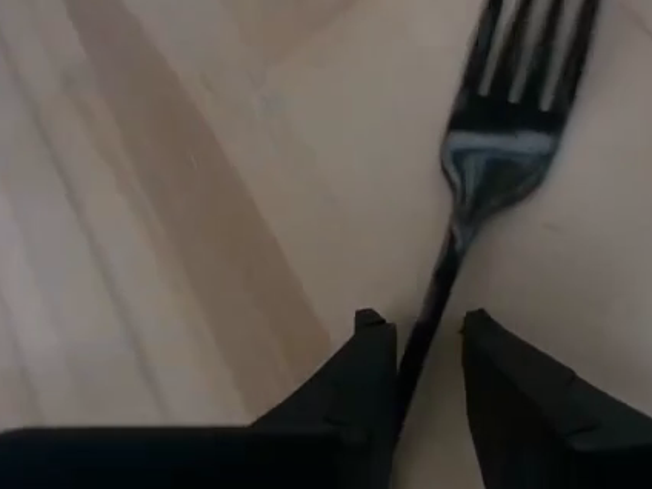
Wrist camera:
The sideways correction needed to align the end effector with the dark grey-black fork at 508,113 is 13 mm right.
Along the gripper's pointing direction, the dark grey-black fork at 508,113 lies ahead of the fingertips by 8 mm.
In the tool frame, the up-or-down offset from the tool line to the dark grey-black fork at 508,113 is 48 mm up.
